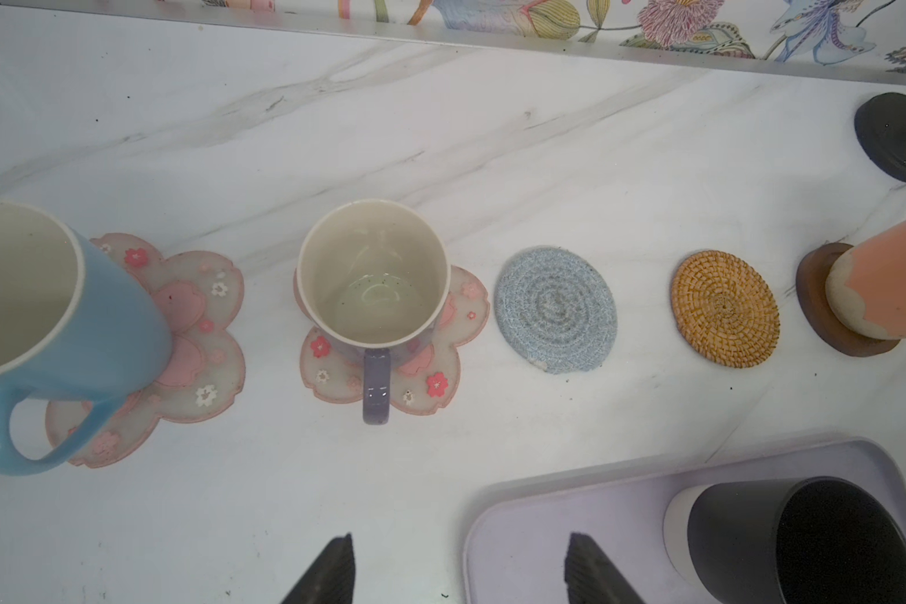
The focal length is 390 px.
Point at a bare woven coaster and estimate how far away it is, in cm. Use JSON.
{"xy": [724, 307], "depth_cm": 35.9}
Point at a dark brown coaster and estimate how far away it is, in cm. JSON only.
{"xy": [852, 343], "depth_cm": 36.3}
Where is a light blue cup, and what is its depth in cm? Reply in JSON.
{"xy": [29, 276], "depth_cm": 21.5}
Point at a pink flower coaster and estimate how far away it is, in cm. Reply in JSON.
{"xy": [199, 295], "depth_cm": 28.9}
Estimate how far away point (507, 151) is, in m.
0.375
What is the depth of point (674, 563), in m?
0.286
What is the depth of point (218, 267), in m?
0.298
